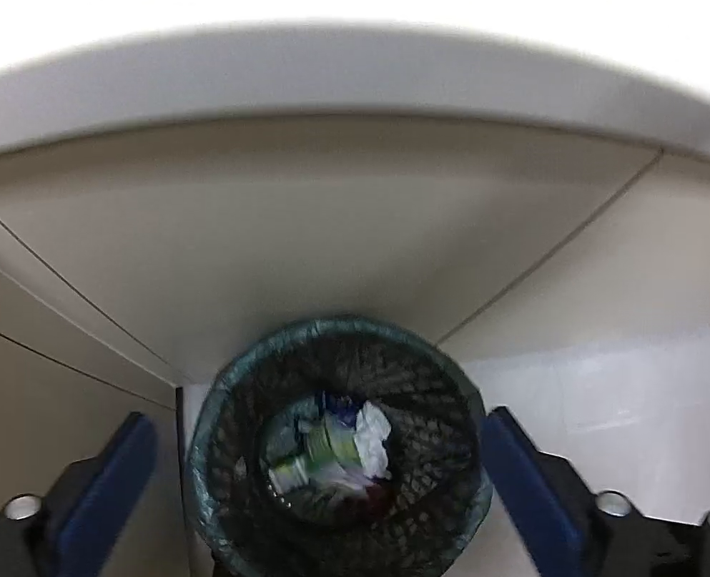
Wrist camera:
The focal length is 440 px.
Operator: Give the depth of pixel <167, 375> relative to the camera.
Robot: 62.6 cm from the camera.
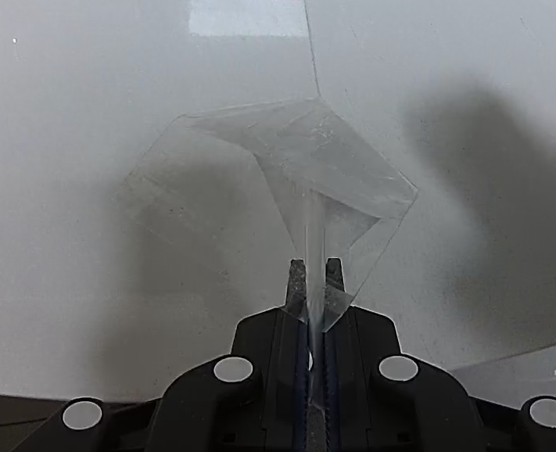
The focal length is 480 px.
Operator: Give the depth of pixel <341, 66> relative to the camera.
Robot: 27.5 cm from the camera.
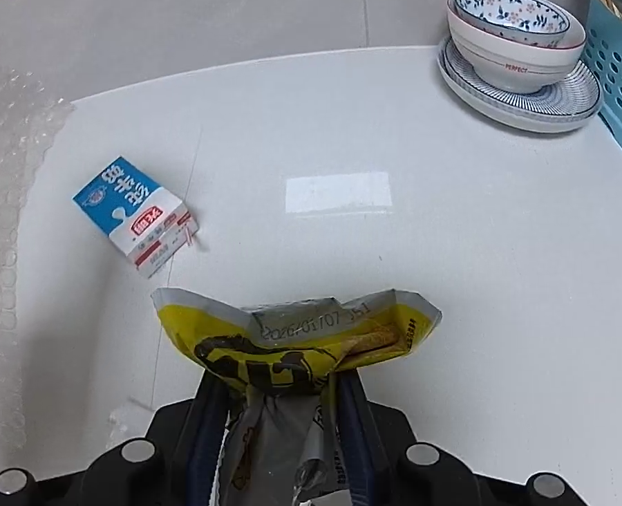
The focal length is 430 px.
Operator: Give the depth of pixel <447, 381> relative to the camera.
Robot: 27.1 cm from the camera.
